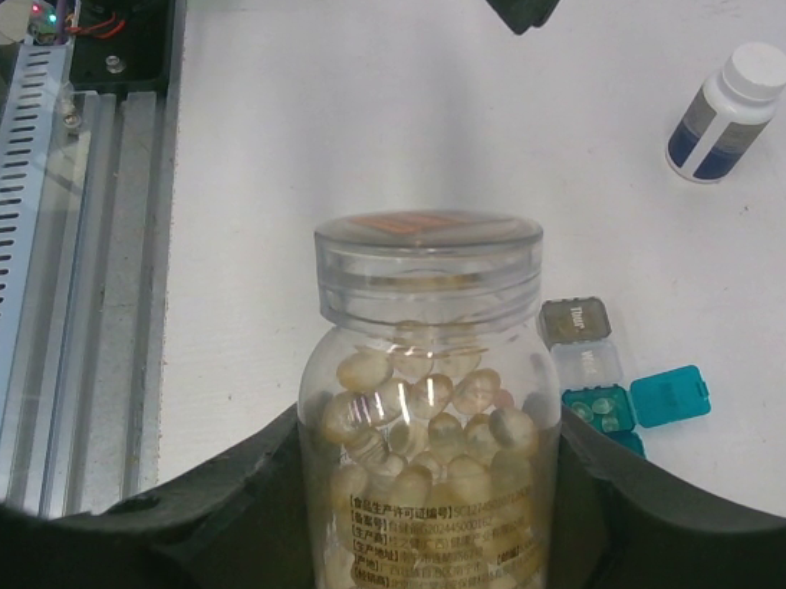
> Estimate how far from the lens the white bottle is.
13.9 inches.
> Before I do anything, I need to know how wide the white bottle is.
1.9 inches.
